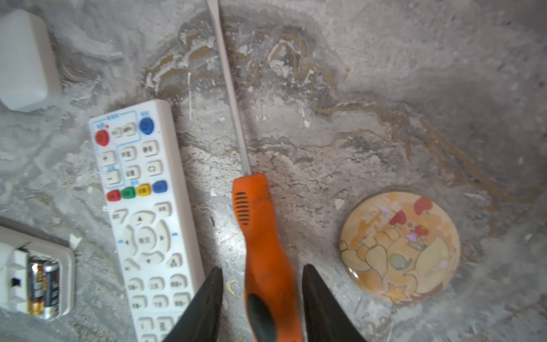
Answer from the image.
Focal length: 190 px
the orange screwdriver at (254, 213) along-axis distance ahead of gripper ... 0.014 meters
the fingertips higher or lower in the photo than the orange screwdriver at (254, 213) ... lower
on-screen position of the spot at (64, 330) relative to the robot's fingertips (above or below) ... below
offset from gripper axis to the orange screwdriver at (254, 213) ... 0.002 meters left / 0.026 meters up
